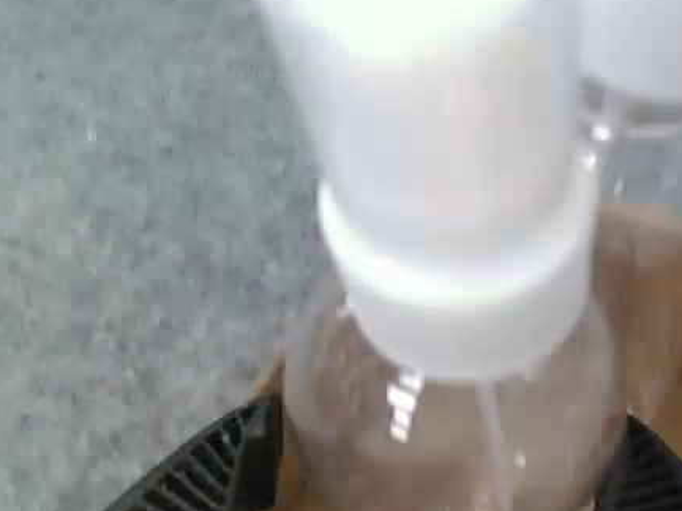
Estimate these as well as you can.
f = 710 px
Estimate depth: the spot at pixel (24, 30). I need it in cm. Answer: 30.9
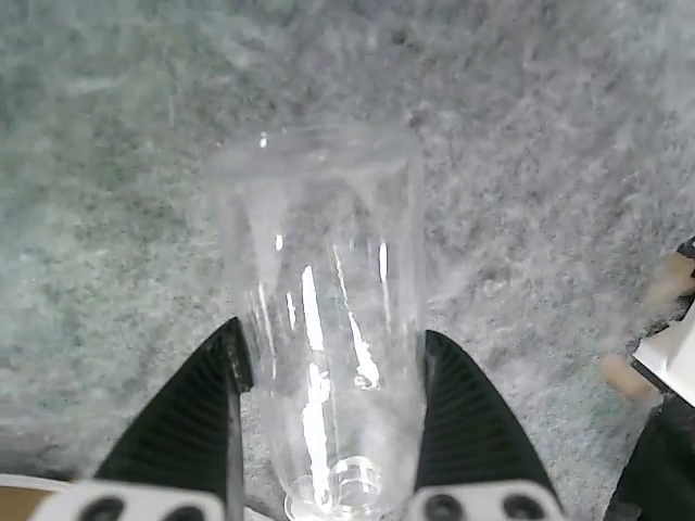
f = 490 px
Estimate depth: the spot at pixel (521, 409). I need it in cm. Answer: 22.0
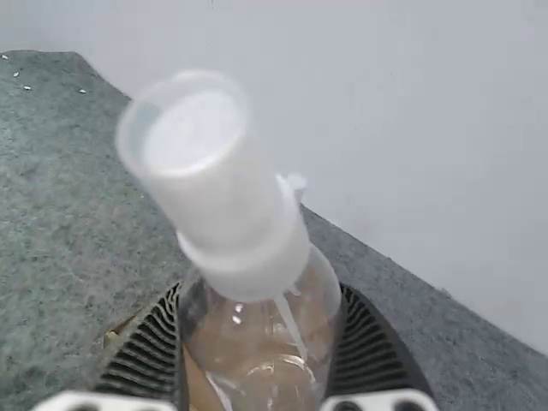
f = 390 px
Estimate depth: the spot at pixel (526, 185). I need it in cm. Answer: 36.3
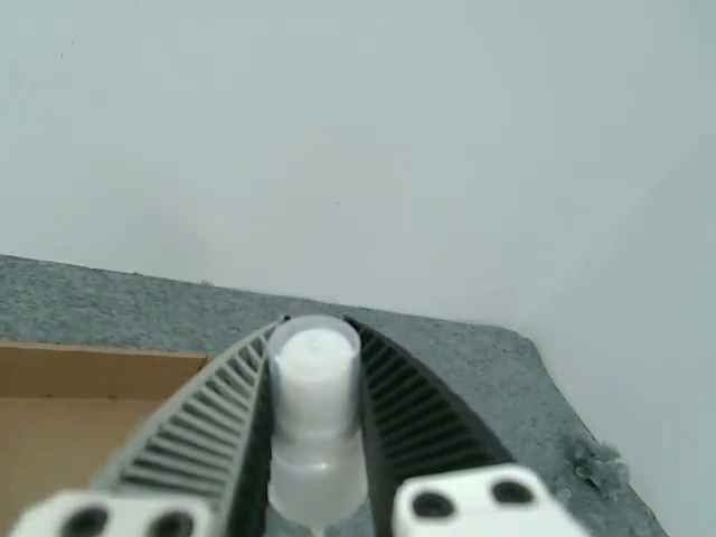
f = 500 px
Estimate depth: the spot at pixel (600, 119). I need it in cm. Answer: 53.3
